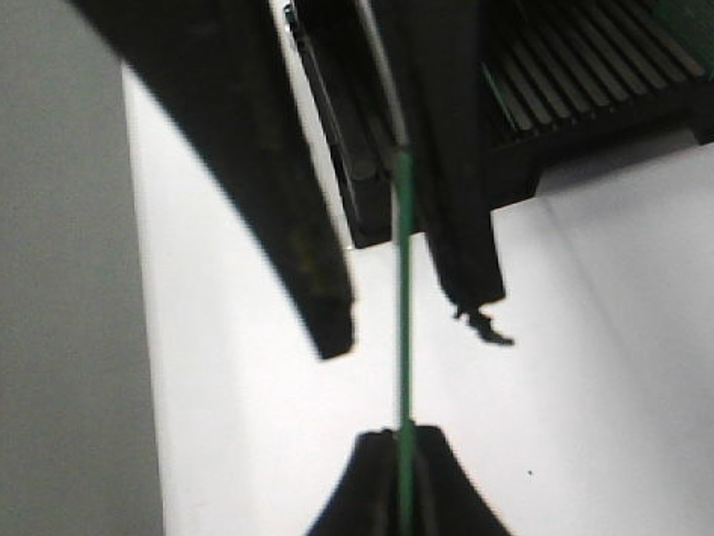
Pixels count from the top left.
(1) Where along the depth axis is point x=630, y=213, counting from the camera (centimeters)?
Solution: 34.7
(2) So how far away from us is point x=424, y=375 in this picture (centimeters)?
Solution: 31.6
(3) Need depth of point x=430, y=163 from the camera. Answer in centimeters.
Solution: 9.8
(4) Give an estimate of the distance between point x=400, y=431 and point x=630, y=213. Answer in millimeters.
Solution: 271
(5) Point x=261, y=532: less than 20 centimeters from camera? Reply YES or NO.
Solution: NO
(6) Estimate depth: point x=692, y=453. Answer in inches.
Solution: 10.9
